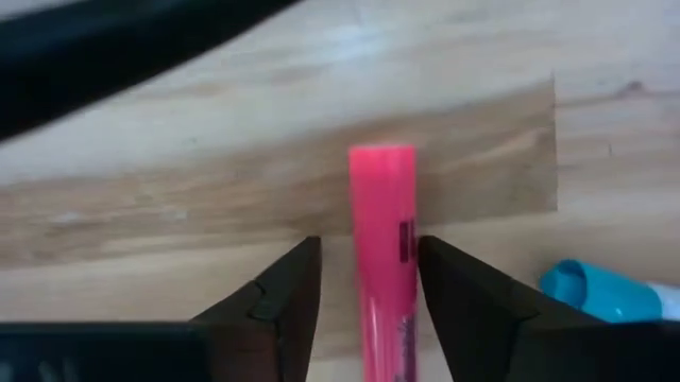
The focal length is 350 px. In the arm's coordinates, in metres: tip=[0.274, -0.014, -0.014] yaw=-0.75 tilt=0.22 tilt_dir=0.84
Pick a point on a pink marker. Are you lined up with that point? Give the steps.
Pink marker: at (384, 255)
Where the gripper would land: (374, 254)
Error right in the picture ≈ 0.002 m
Error up in the picture ≈ 0.002 m
Picture right, in the arm's axes = (cos(yaw), sin(yaw)) = (cos(-0.75), sin(-0.75)) = (0.732, -0.682)
Picture up, in the arm's axes = (-sin(yaw), cos(yaw)) = (0.682, 0.732)
Move = error right × picture right + error up × picture up = 0.002 × (0.732, -0.682) + 0.002 × (0.682, 0.732) = (0.003, 0.000) m
Target = tip + move = (0.274, -0.014) + (0.003, 0.000) = (0.277, -0.014) m
Distance to move = √(0.003² + 0.000²) = 0.003 m
Lined up (within 0.02 m)? 0.003 < 0.02, so yes
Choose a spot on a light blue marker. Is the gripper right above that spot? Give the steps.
Light blue marker: at (600, 292)
Where the gripper would land: (374, 254)
Error right in the picture ≈ 0.065 m
Error up in the picture ≈ -0.008 m
Picture right, in the arm's axes = (cos(yaw), sin(yaw)) = (cos(-0.75), sin(-0.75)) = (0.732, -0.682)
Picture up, in the arm's axes = (-sin(yaw), cos(yaw)) = (0.682, 0.732)
Move = error right × picture right + error up × picture up = 0.065 × (0.732, -0.682) + (-0.008) × (0.682, 0.732) = (0.042, -0.050) m
Target = tip + move = (0.274, -0.014) + (0.042, -0.050) = (0.316, -0.064) m
Distance to move = √(0.042² + (-0.050)²) = 0.065 m
Lined up (within 0.02 m)? 0.065 ≥ 0.02, so no
